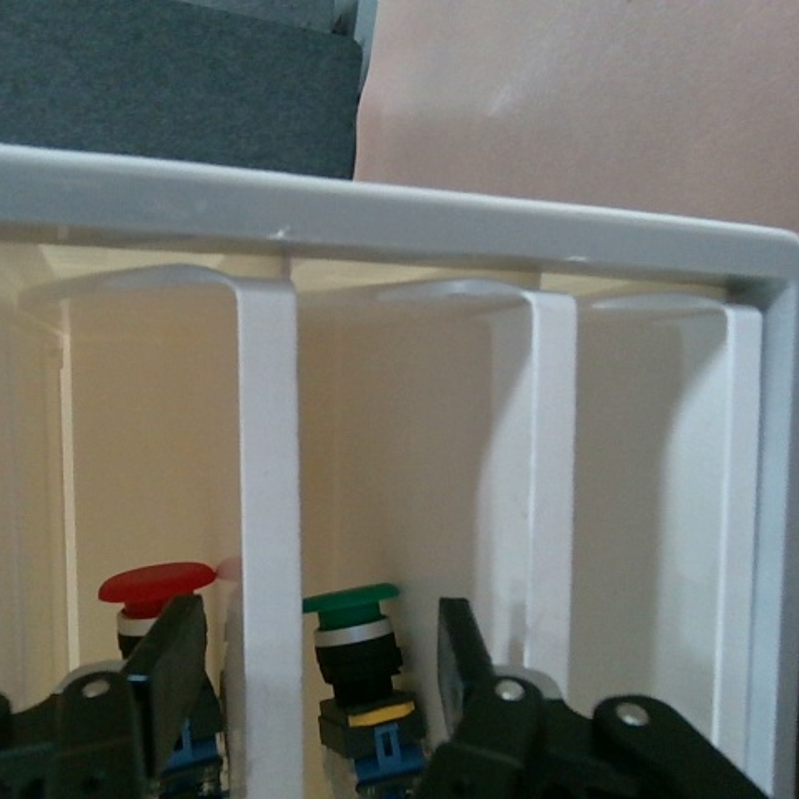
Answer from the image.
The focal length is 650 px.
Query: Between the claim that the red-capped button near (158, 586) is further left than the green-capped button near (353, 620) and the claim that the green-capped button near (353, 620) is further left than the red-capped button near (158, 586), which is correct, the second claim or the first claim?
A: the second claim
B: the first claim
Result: B
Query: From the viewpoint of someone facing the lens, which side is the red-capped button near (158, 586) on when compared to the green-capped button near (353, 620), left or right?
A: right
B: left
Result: A
